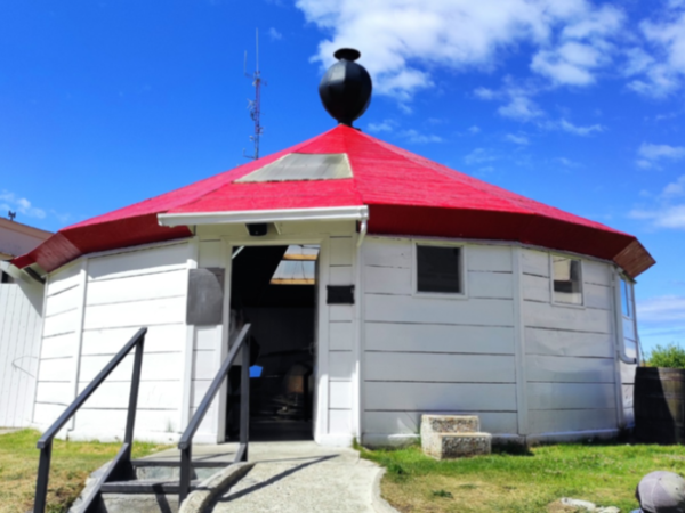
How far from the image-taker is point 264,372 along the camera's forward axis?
1424 cm

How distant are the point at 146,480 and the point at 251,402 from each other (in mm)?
6534

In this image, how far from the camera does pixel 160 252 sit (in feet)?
28.7

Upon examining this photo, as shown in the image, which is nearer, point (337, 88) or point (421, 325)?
point (421, 325)

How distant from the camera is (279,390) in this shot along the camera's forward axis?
12580 millimetres

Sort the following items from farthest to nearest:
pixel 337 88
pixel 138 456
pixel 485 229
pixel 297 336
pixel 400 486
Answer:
pixel 297 336
pixel 337 88
pixel 485 229
pixel 138 456
pixel 400 486

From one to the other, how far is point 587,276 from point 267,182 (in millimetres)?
4766

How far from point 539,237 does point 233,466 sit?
16.8 feet

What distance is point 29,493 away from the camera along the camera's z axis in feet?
19.5

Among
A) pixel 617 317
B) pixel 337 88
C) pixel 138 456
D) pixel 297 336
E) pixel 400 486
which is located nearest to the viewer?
pixel 400 486

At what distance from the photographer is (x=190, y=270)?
326 inches

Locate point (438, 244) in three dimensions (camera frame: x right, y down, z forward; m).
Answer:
(1.21, -0.15, 8.35)

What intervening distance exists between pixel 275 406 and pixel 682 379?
6541mm

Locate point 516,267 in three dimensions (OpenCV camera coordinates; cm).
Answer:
(222, 14, 845)

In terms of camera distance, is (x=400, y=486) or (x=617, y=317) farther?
(x=617, y=317)

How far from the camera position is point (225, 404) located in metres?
8.05

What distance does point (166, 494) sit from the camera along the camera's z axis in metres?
5.23

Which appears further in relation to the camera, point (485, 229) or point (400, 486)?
point (485, 229)

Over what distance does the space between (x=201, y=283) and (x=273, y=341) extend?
726cm

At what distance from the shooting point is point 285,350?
15033 millimetres

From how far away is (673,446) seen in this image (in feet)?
27.7

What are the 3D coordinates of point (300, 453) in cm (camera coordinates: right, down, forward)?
(-43, 204, 689)

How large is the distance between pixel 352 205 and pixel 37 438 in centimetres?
583
